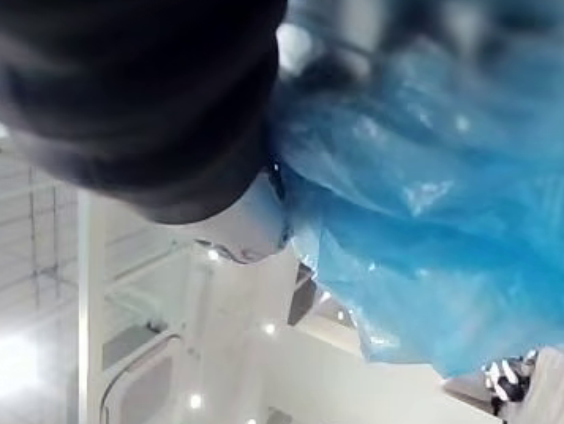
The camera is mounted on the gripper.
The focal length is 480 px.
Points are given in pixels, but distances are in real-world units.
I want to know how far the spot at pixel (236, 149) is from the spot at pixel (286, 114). ~0.7 inches.
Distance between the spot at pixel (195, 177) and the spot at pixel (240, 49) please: ~1.4 inches.
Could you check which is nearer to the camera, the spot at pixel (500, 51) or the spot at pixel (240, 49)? The spot at pixel (240, 49).
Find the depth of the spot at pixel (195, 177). ~4.6 inches.
